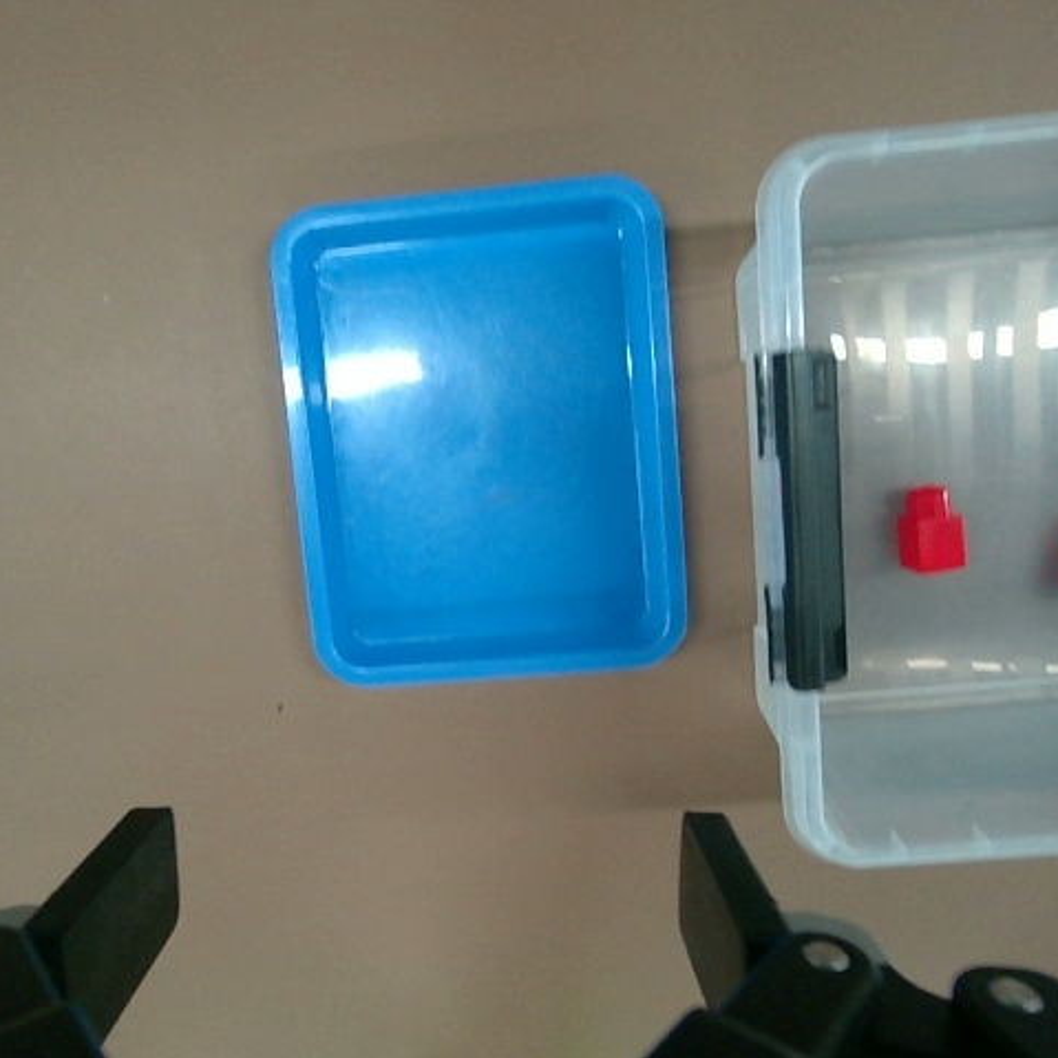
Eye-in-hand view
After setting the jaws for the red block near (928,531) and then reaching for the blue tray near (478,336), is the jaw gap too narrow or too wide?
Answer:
too narrow
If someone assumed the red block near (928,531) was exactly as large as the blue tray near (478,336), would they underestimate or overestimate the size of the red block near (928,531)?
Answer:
overestimate
